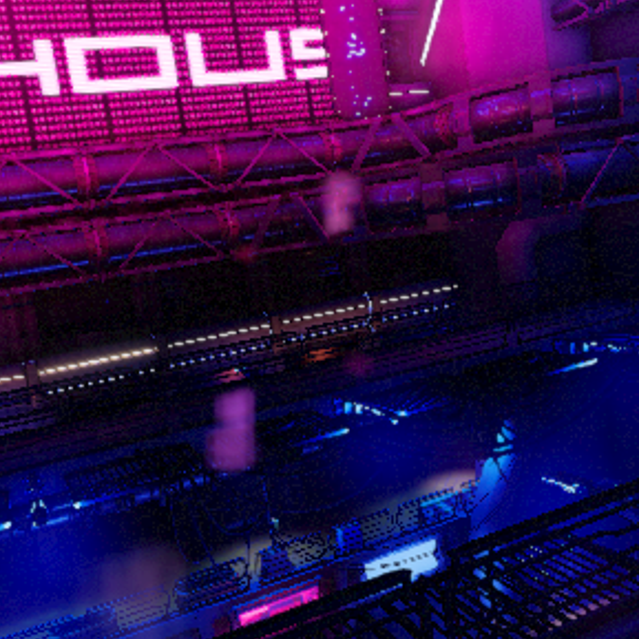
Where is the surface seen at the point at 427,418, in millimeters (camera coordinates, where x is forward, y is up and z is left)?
(22458, -3086, -3353)

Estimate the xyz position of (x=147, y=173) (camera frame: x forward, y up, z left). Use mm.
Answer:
(26066, 5489, 6491)

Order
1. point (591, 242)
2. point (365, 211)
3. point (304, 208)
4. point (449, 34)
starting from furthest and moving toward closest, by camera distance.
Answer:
1. point (449, 34)
2. point (591, 242)
3. point (304, 208)
4. point (365, 211)

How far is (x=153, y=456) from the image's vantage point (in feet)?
52.5

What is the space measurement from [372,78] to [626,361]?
15886 mm

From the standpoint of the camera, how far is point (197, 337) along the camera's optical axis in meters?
29.4

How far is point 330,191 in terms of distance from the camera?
26.7 m

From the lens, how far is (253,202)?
27208mm

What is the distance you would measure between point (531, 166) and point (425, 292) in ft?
40.2

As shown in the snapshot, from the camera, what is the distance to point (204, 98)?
28.1 m

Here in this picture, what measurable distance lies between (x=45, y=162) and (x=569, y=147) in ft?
59.0

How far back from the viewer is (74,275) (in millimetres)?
28196

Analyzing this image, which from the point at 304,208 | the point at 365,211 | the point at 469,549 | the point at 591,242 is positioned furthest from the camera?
the point at 591,242

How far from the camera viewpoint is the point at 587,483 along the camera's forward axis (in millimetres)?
10426

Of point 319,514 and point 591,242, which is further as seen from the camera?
point 319,514

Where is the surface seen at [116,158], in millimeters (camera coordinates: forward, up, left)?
(25760, 6009, 7574)

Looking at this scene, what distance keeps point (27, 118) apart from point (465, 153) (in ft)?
55.4

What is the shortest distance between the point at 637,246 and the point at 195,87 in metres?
18.1

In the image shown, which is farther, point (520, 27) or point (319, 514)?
point (319, 514)

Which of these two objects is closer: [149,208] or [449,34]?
[149,208]

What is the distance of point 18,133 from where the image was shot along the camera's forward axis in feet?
82.9

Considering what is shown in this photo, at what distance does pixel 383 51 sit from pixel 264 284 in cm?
1159

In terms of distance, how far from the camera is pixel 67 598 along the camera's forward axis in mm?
27694
